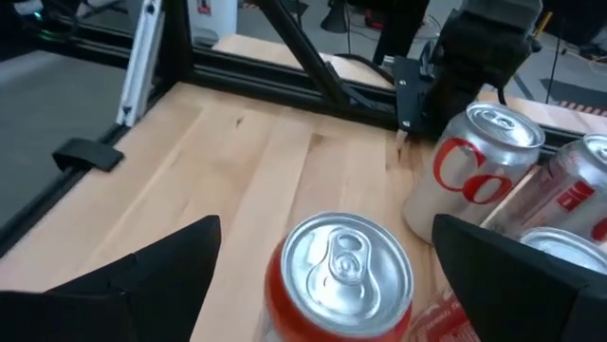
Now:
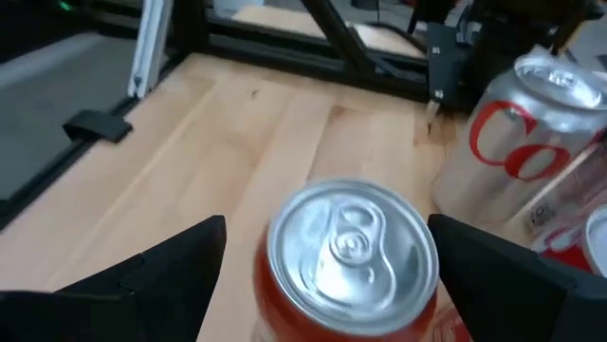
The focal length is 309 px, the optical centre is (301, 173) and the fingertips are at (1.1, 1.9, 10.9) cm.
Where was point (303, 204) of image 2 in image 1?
[305, 232]
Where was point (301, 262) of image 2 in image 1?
[307, 280]
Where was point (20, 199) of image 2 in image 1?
[15, 229]
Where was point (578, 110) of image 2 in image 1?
[515, 148]
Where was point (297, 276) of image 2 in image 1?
[305, 291]
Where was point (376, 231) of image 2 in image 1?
[364, 255]
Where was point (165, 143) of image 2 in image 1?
[157, 171]
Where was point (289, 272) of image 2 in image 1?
[299, 287]
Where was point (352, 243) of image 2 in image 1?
[346, 265]
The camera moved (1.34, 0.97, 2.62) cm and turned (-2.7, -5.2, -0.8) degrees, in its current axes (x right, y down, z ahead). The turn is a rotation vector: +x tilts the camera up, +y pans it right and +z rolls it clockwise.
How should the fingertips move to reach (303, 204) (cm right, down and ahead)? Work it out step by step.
Same point in image 1: (305, 232)
Lens distortion: small
Without the rotation = (305, 232) rotated by (2.7, 5.2, 0.8) degrees = (332, 218)
Disparity in x = 332 − 303 = 29 px
Pixels from centre = 332 − 301 = 31 px
Depth = (focal length × move right − pixels from centre × move ahead) ÷ disparity = (309 × 1.34 − 31 × 2.62) ÷ 29 = (414.06 − 81.22) ÷ 29 = 332.84 ÷ 29 = 11.5 cm
Right of the camera = (x − centre x) × depth ÷ focal length = (303 − 301) × 11.5 ÷ 309 = 0.1 cm
Down from the camera = (y − centre y) × depth ÷ focal length = (204 − 173) × 11.5 ÷ 309 = 1.2 cm
Offset = (right, down, depth) − fingertips = (0.1, 1.2, 11.5) − (1.1, 1.9, 10.9) = (-1.0, -0.7, 0.6) cm
Between the fingers? maybe
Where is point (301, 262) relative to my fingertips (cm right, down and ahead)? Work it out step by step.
Same point in image 1: (307, 280)
Lens distortion: small
Without the rotation = (307, 280) rotated by (2.7, 5.2, 0.8) degrees = (333, 265)
Disparity in x = 333 − 301 = 32 px
Pixels from centre = 333 − 301 = 32 px
Depth = (focal length × move right − pixels from centre × move ahead) ÷ disparity = (309 × 1.34 − 32 × 2.62) ÷ 32 = (414.06 − 83.84) ÷ 32 = 330.22 ÷ 32 = 10.3 cm
Right of the camera = (x − centre x) × depth ÷ focal length = (301 − 301) × 10.3 ÷ 309 = 0.0 cm
Down from the camera = (y − centre y) × depth ÷ focal length = (262 − 173) × 10.3 ÷ 309 = 3.0 cm
Offset = (right, down, depth) − fingertips = (0.0, 3.0, 10.3) − (1.1, 1.9, 10.9) = (-1.1, 1.1, -0.6) cm
Between the fingers? yes
